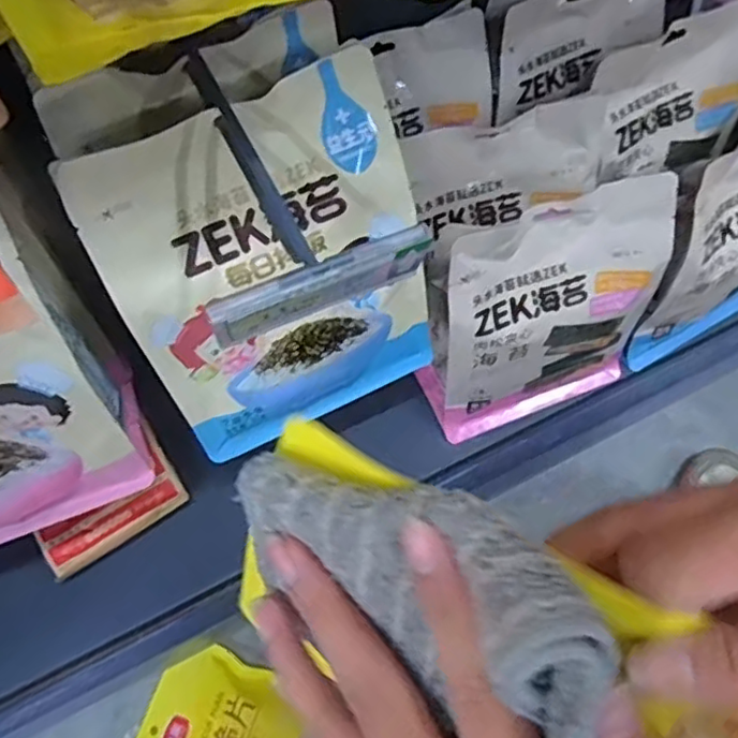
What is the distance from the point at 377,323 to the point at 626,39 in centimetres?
46.9

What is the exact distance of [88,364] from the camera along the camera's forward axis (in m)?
0.486

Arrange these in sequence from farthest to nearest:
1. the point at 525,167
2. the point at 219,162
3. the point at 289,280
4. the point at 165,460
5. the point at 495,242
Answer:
the point at 165,460 > the point at 525,167 > the point at 495,242 > the point at 219,162 > the point at 289,280

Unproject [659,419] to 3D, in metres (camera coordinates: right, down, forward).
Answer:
(0.348, 0.061, 0.821)

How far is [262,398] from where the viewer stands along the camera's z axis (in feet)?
1.688

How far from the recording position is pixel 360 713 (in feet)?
0.670

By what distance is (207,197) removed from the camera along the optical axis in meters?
0.414

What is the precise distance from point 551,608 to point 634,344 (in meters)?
0.622

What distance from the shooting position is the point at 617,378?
2.372ft

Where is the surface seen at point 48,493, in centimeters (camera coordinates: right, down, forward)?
(-23.4, 9.1, 50.1)

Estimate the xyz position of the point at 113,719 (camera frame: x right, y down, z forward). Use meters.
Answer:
(-0.275, 0.376, 0.736)

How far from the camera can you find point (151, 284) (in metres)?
0.416

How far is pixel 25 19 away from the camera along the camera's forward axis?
8.76 inches

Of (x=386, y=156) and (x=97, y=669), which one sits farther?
(x=97, y=669)

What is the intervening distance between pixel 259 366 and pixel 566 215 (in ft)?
0.871

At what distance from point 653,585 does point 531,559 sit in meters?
0.050

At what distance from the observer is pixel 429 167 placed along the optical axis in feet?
1.901

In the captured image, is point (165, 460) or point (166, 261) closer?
point (166, 261)

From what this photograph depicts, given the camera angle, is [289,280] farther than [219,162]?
No

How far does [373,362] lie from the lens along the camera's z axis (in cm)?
53.1

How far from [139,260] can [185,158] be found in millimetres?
66

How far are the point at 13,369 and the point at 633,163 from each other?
584mm

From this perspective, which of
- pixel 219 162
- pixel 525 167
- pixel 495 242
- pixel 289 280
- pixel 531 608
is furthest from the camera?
pixel 525 167
